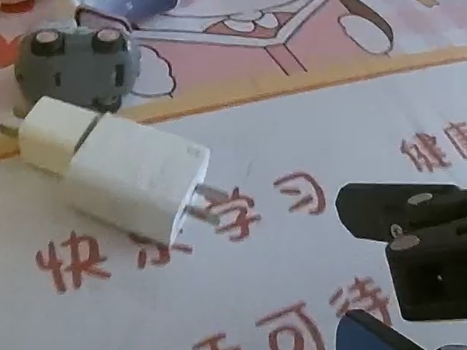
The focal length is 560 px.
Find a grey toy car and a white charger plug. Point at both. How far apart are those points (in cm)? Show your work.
Grey toy car: pixel (86, 68), depth ≈ 27.1 cm
White charger plug: pixel (136, 176), depth ≈ 22.8 cm
Difference in the image plane ≈ 6.0 cm
Depth difference = 27.1 - 22.8 = 4.3 cm
Total distance = √(difference in the image plane² + depth difference²) = √(6.0² + 4.3²) = 7.4 cm
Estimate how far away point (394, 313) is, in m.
0.23
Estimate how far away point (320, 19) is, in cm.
36.6
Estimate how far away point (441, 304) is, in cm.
11.5
